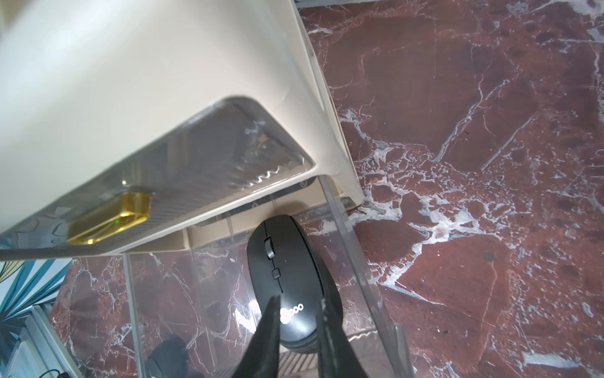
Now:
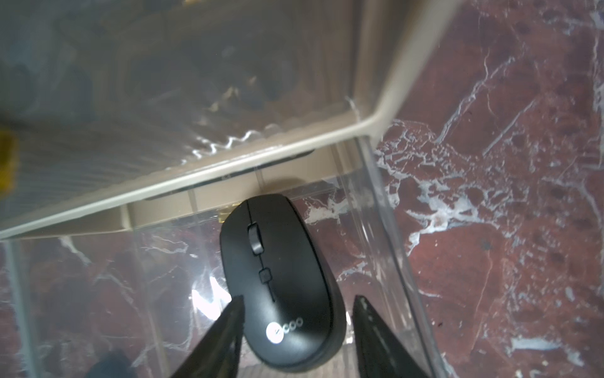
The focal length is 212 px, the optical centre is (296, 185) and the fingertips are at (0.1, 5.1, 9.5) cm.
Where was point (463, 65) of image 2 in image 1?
[458, 91]
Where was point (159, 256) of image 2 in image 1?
[207, 261]
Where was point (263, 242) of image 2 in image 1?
[274, 250]
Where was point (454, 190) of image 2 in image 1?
[454, 204]
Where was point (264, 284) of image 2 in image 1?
[275, 279]
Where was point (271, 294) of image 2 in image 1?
[280, 287]
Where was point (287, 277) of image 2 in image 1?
[291, 275]
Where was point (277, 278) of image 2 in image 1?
[284, 275]
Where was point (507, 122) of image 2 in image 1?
[505, 138]
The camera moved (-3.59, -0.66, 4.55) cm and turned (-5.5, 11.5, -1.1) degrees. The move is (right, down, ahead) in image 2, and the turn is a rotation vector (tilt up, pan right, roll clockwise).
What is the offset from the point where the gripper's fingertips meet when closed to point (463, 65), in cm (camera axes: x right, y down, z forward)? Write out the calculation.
Match in image 1: (458, 91)
Lens distortion: small
Corrected for the turn = (458, 91) rotated by (5.5, -11.5, 1.1) degrees = (406, 81)
Disparity in x = 406 - 463 = -57 px
Pixels from centre = 406 - 296 = 110 px
Depth = (focal length * move right - pixels from centre * move ahead) / disparity = (212 * (-3.59) - 110 * 4.55) / (-57) = (-761.08 - 500.5) / (-57) = -1261.58 / (-57) = 22.1 cm
Right of the camera ~ 17.5 cm
Down from the camera ~ -11.6 cm
Offset = (right, down, depth) - fingertips = (17.5, -11.6, 22.1) - (0.1, 5.1, 9.5) = (17.4, -16.7, 12.6) cm
Between the fingers? no
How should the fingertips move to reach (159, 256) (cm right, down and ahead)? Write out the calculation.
Match in image 1: (207, 261)
Lens distortion: small, but non-square pixels can throw off triangulation
Depth ~ 26.1 cm
Right of the camera ~ -16.9 cm
Down from the camera ~ 8.2 cm
Offset = (right, down, depth) - fingertips = (-16.9, 8.2, 26.1) - (0.1, 5.1, 9.5) = (-17.0, 3.1, 16.6) cm
Between the fingers? no
